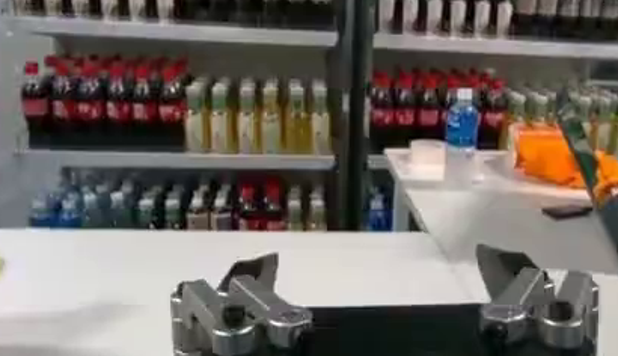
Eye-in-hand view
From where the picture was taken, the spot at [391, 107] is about 149.4 cm away.
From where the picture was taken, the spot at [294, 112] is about 149.0 cm away.
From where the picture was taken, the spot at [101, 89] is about 147.7 cm away.
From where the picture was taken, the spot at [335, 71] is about 148.0 cm away.
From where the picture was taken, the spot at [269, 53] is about 174.3 cm away.
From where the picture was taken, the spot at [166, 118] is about 148.7 cm away.
